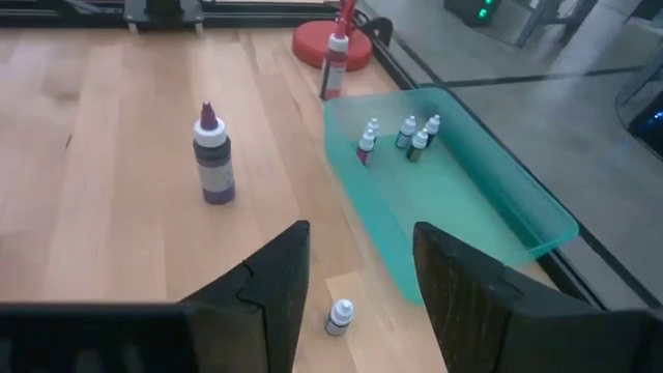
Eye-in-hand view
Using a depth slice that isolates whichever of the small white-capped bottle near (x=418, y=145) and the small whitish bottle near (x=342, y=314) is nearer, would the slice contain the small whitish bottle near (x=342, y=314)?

Yes.

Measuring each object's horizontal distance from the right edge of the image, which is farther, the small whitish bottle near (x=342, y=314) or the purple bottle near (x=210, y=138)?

The purple bottle.

